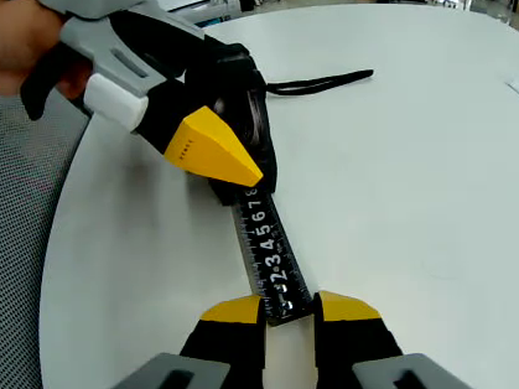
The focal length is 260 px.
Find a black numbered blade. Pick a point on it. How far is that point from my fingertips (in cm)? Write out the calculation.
Where the fingertips would meet: at (300, 290), depth ~ 12.5 cm
Black numbered blade: at (270, 262), depth ~ 12.6 cm
Forward = object depth - fingertip depth = 12.6 - 12.5 = 0.1 cm
Right of the fingertips ~ -1.5 cm
Down from the fingertips ~ -1.6 cm
Straight-line distance = sqrt(forward**2 + right**2 + down**2) = sqrt(0.1**2 + (-1.5)**2 + (-1.6)**2) = 2.2 cm
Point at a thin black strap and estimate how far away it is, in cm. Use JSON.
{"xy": [304, 87], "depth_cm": 25.9}
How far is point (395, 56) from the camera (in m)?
0.312
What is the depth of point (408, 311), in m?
0.111
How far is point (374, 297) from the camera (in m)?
0.119
